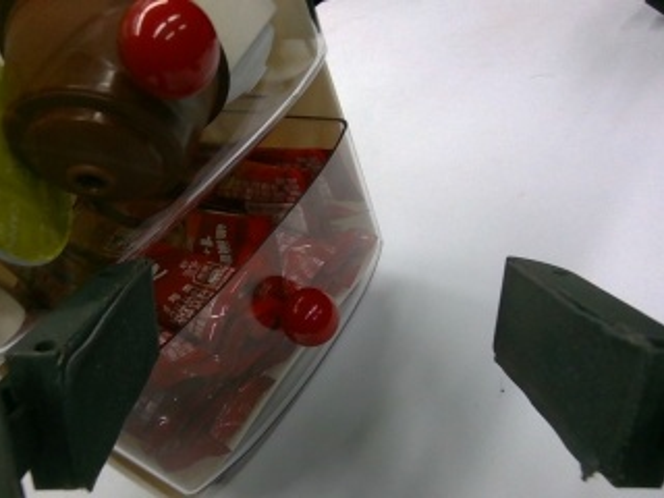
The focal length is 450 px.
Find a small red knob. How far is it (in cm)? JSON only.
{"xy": [169, 44], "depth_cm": 7.5}
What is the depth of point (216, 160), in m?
0.112
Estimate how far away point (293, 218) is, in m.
0.143
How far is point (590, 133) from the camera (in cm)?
22.2
